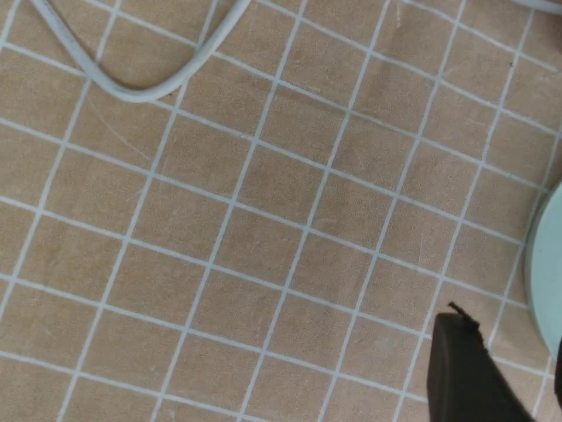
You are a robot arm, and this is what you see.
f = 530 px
[INFO] the surface at 41,122 camera depth (inches): 11.9
[INFO] the tablecloth at 226,234 depth from viewpoint (inches): 12.6
[INFO] depth of the surface at 12,384 (inches): 11.8
[INFO] the tablecloth at 226,234–the surface at 41,122 distance (inches): 4.7
